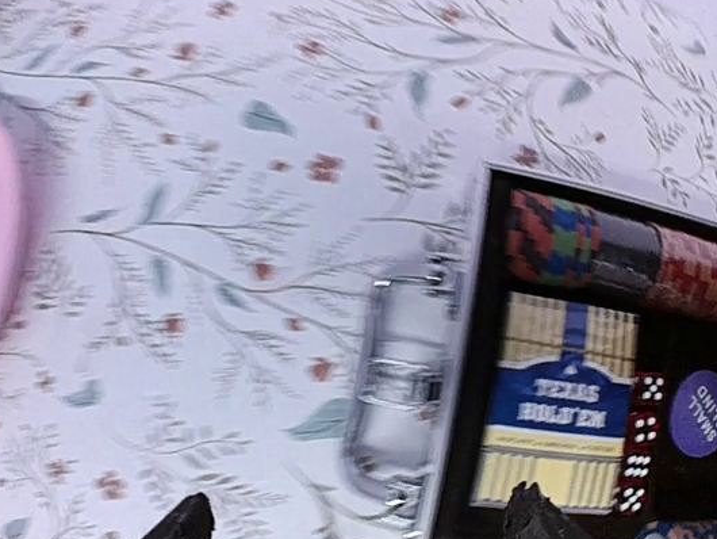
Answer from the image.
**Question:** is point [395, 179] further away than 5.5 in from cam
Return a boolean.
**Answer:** true

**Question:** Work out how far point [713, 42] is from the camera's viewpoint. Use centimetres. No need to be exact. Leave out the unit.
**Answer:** 25

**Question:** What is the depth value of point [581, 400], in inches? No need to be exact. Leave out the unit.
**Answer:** 7

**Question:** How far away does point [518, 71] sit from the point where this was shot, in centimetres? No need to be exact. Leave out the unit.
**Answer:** 24

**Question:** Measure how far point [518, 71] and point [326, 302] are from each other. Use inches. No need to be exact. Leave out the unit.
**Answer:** 7

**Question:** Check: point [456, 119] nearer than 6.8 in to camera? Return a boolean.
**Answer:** false

